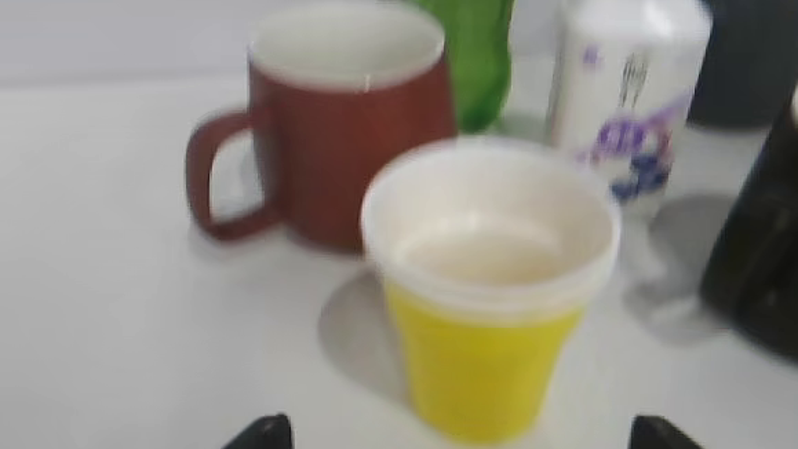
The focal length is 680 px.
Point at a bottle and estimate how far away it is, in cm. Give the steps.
Position in the image: (636, 36)
Edge pixels: (555, 78), (690, 99)
Span in the image = sqrt((690 - 555)^2 + (99 - 78)^2) = 137 px
Physical span: about 5.5 cm
Depth = focal length * physical span / span in the image = 680 * 5.5 / 137 = 27.3 cm
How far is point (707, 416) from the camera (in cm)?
23.9
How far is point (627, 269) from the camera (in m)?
0.295
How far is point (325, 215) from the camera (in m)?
0.280
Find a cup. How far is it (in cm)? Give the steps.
Position in the image: (491, 237)
Edge pixels: (410, 385), (534, 145)
Span in the image = sqrt((534 - 410)^2 + (385 - 145)^2) = 270 px
Physical span: about 8.7 cm
Depth = focal length * physical span / span in the image = 680 * 8.7 / 270 = 21.9 cm
